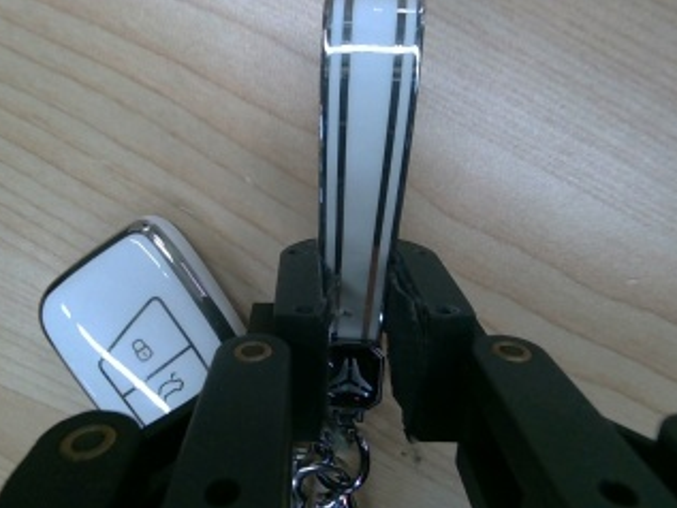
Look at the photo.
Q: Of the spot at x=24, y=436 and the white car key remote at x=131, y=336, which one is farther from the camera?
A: Farther: the spot at x=24, y=436
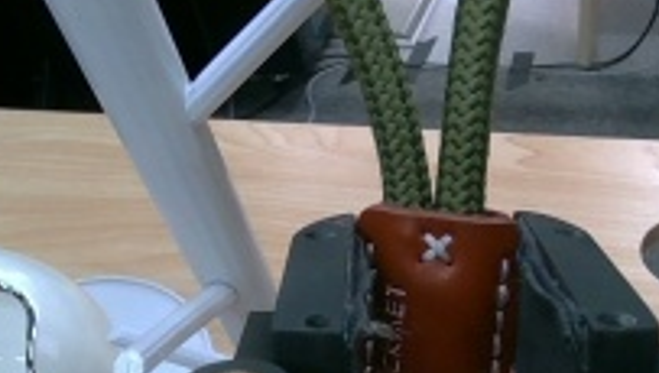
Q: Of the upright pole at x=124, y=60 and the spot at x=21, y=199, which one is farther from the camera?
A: Farther: the spot at x=21, y=199
